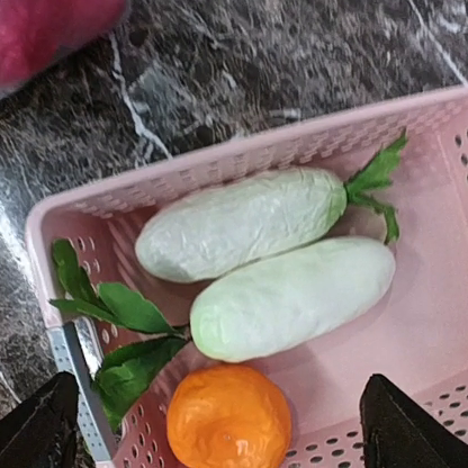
<question>Sorting detections by x descending, would the red ball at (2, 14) come after or before an object sitting exactly at the image centre?</question>
<answer>after</answer>
<question>If you flipped this picture across its vertical axis, on which side of the red ball would the white radish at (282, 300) be: left or right?</question>
<answer>left</answer>
<question>Turn the image upside down: which of the white radish or the red ball would now appear lower?</question>
<answer>the red ball</answer>
